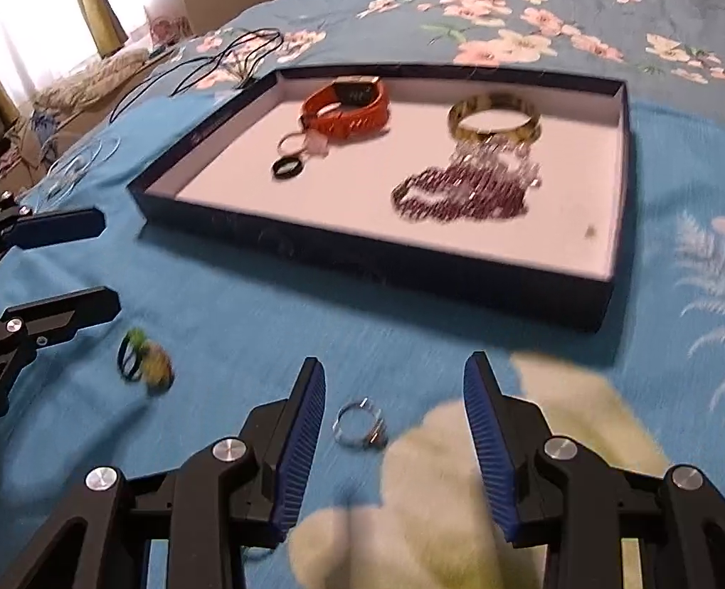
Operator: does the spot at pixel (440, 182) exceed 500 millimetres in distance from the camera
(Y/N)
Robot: N.
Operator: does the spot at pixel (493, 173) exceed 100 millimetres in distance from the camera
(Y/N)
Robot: Y.
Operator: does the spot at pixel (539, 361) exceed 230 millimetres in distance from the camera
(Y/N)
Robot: N.
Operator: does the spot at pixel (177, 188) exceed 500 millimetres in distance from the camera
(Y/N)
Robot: N.
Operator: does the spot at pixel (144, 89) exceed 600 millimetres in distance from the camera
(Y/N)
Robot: Y.
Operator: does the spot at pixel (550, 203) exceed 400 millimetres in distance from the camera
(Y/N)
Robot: N.
